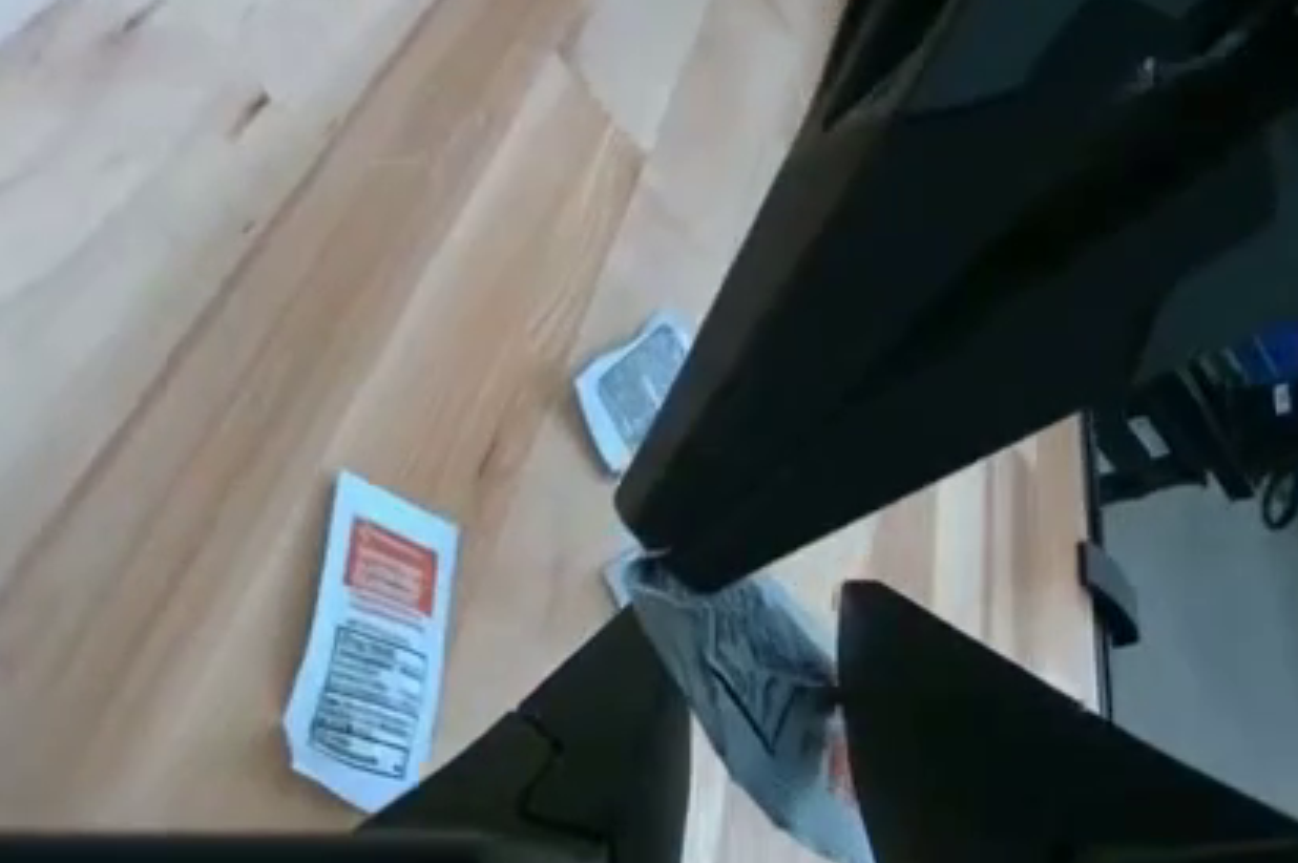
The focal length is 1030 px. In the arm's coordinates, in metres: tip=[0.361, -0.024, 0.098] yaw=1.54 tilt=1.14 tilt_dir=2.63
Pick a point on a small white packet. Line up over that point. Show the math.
Small white packet: pixel (367, 685)
Where the gripper would land: (286, 819)
Gap right in the image ~ 0.009 m
Gap up in the image ~ 0.026 m
Image right, in the arm's axes = (cos(yaw), sin(yaw)) = (cos(1.54), sin(1.54)) = (0.031, 1.000)
Image up, in the arm's axes = (-sin(yaw), cos(yaw)) = (-1.000, 0.031)
Move = gap right * image right + gap up * image up = 0.009 * (0.031, 1.000) + 0.026 * (-1.000, 0.031) = (-0.026, 0.010) m
Goal = tip + move = (0.361, -0.024) + (-0.026, 0.010) = (0.335, -0.014) m
Distance to move = sqrt((-0.026)**2 + 0.010**2) = 0.028 m
Lined up already (within 0.02 m)? 0.028 >= 0.02, so no
